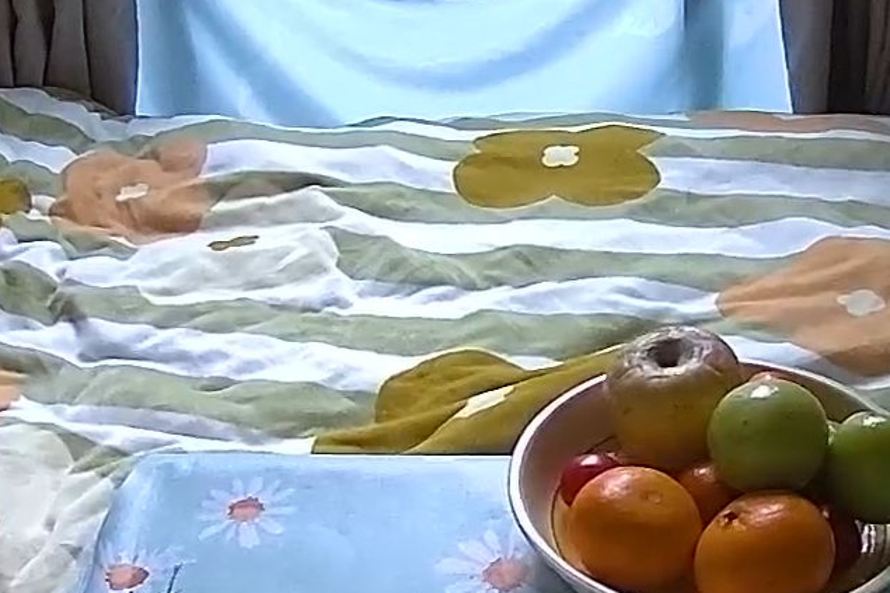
[request] To centre the large orange at (763, 558) in the photo, should the large orange at (763, 558) be slid right or left, as seen from the camera?
a: right
b: left
[reply] b
[request] Should a rope on the green apple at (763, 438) be pulled rightwards to centre it in the frame?
a: yes
b: no
[reply] b
[request] Is the pixel column number of the green apple lower than that of the image's centre column?
a: no
b: yes
[reply] a
